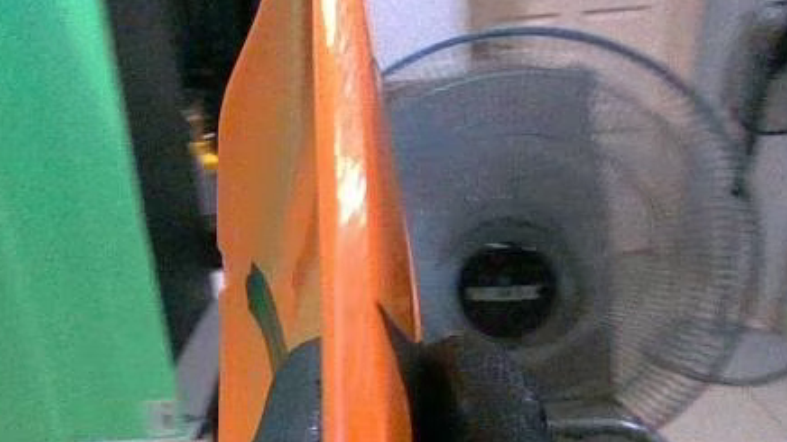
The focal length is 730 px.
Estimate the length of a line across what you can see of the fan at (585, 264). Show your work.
Physical span ≈ 41.7 cm
Edges: (548, 28), (612, 432)
Span in pixels = √((612 - 548)² + (432 - 28)²) = 409 px
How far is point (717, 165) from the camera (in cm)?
62.5
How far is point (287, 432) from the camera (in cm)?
6.9
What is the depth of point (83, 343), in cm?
47.5
